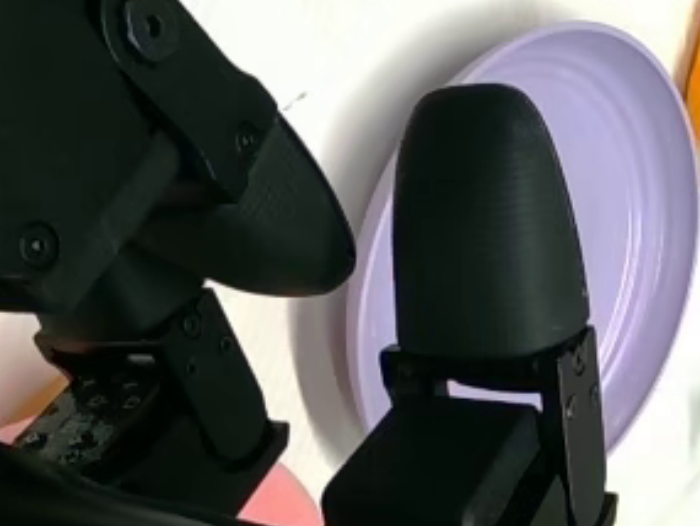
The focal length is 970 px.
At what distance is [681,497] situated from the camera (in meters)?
0.523

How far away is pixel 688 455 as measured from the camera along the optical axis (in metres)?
0.520

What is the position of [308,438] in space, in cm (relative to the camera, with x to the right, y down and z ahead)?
(-1.5, 6.3, 34.8)

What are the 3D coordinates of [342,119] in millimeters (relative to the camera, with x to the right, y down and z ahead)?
(-1, -46, 327)

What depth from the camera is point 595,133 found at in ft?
1.289

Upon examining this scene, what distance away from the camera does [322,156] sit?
324 millimetres

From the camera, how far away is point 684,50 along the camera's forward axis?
16.94 inches

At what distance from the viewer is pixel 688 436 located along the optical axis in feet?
1.689

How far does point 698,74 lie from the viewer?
42.7cm

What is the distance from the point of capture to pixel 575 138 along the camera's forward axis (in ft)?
1.279

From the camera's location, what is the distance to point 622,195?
1.354 ft
